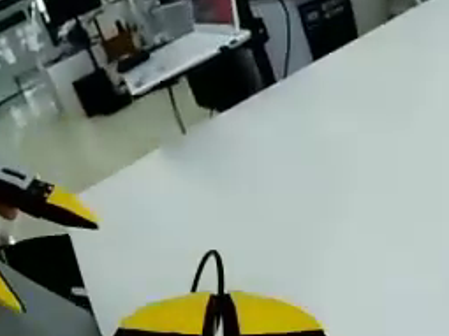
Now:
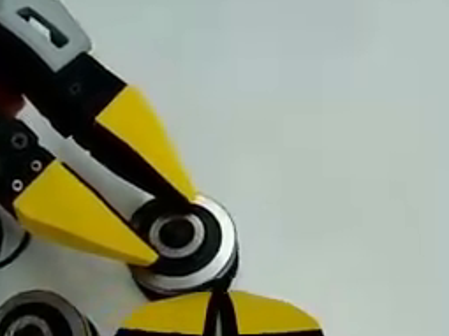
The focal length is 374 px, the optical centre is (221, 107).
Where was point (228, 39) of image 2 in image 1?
[366, 221]
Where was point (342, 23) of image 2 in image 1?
[442, 184]
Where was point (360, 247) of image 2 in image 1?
out of view
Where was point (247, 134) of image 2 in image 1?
[402, 295]
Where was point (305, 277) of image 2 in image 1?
out of view
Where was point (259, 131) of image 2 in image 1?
[409, 290]
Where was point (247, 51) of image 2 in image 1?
[384, 230]
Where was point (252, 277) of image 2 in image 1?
out of view
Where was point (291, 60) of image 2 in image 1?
[416, 230]
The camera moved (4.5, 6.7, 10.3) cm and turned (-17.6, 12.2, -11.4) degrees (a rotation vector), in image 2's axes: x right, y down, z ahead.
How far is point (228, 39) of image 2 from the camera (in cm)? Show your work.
Match in image 1: (366, 221)
Lens distortion: too large to triangulate
Depth by eye ≈ 25.5 cm
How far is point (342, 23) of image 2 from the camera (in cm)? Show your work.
Match in image 1: (442, 184)
Lens distortion: too large to triangulate
Depth by eye ≈ 26.3 cm
